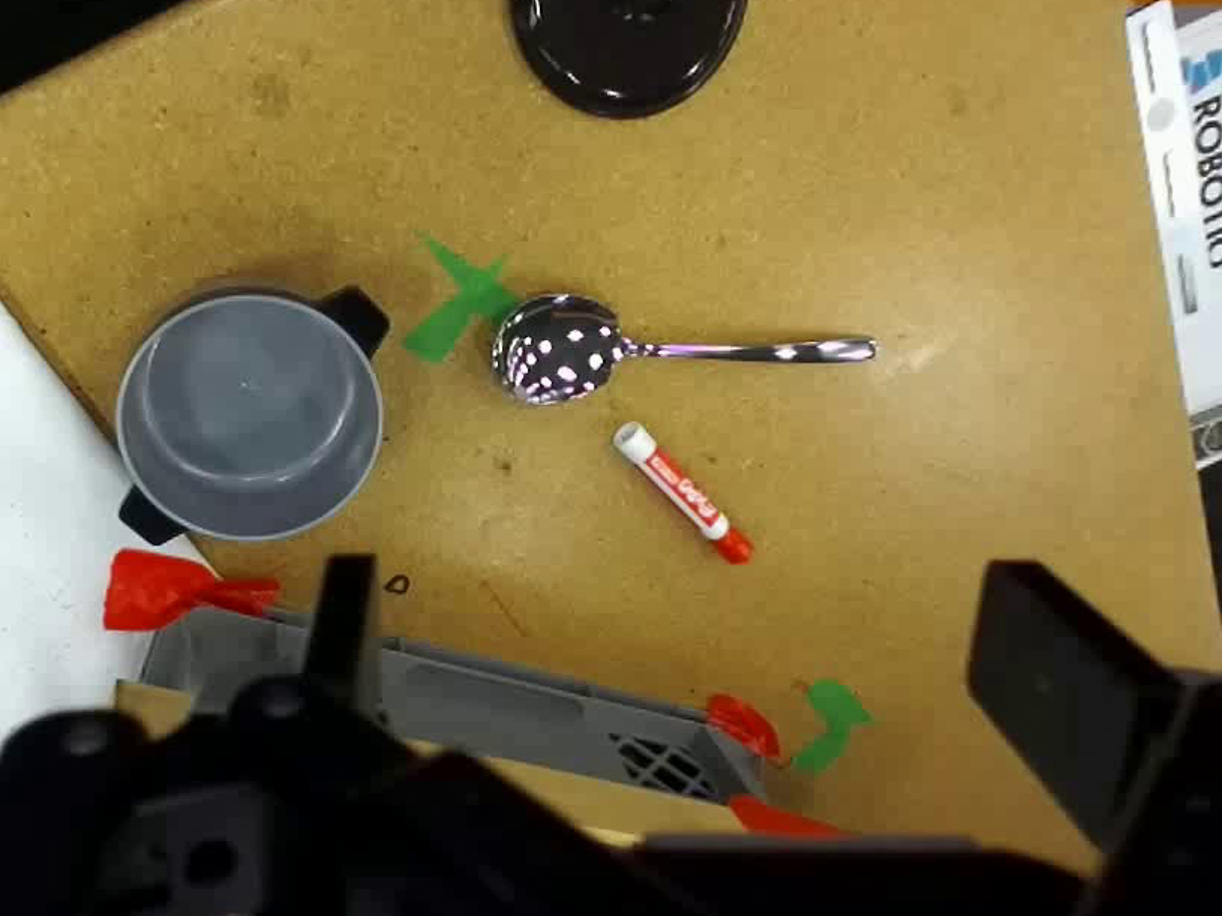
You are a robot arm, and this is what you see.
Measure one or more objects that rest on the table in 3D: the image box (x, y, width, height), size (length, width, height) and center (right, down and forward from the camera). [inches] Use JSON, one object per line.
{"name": "gray pot", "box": [115, 288, 273, 256], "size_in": [5.0, 4.7, 2.3], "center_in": [-7.0, -0.9, 20.9]}

